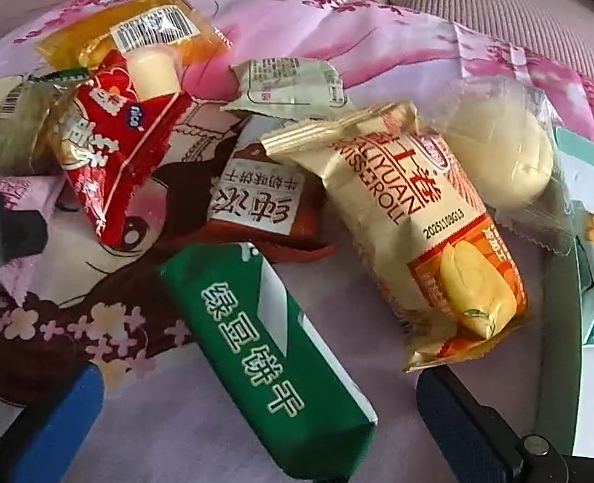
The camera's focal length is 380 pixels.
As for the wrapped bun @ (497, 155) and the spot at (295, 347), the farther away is the wrapped bun @ (497, 155).
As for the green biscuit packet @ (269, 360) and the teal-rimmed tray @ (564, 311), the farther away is the teal-rimmed tray.
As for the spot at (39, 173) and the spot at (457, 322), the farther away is the spot at (39, 173).
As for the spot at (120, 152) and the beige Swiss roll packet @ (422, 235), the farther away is the spot at (120, 152).
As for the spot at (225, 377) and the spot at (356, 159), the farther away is the spot at (356, 159).
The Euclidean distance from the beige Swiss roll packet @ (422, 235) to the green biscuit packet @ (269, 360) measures 54 mm.
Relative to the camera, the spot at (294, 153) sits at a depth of 121 mm.
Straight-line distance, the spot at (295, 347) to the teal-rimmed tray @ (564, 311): 102 mm.
